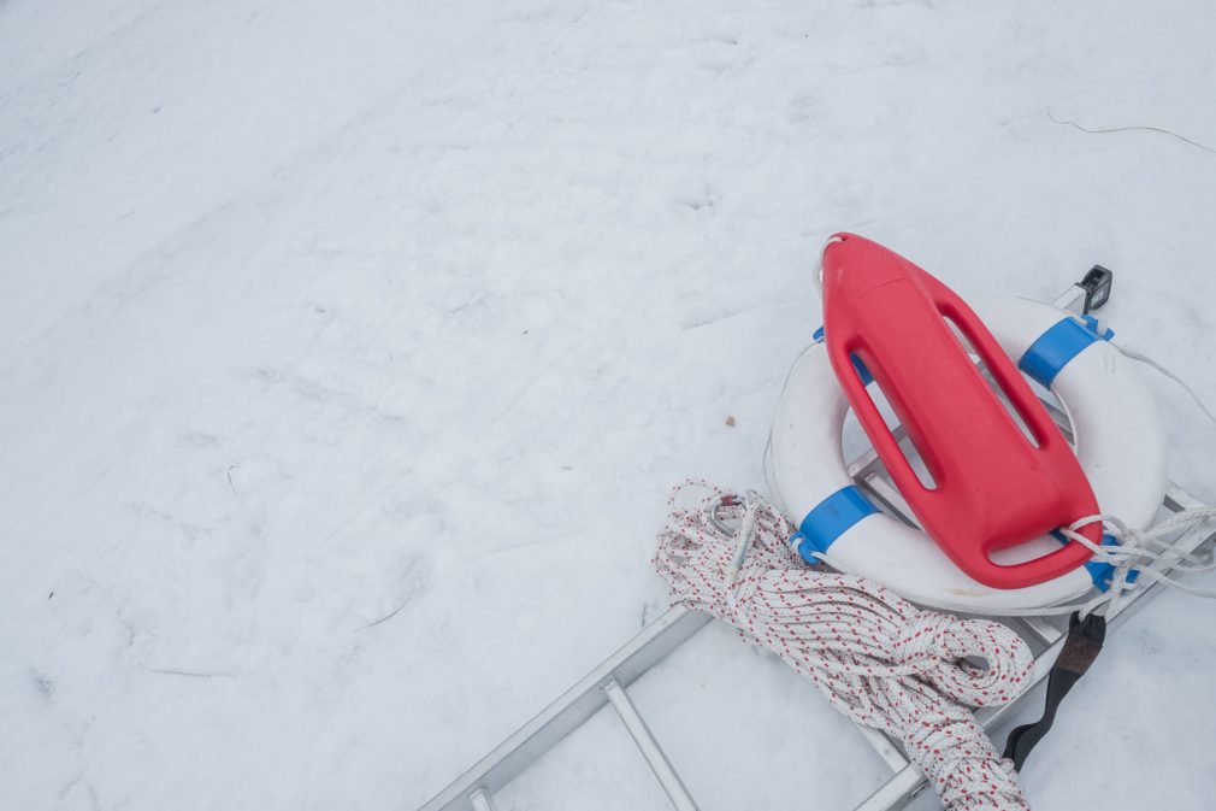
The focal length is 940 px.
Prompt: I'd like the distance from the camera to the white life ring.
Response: Around 1.60 m

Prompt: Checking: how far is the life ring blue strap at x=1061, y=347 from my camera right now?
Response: Around 1.71 m

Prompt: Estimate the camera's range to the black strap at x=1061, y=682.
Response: Around 1.57 m

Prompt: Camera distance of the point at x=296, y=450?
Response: Around 2.40 m

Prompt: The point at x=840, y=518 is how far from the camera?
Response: Around 1.67 m

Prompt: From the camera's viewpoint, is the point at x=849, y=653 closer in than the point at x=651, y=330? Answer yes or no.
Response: Yes

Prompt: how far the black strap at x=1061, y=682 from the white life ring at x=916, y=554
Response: Around 0.31 m

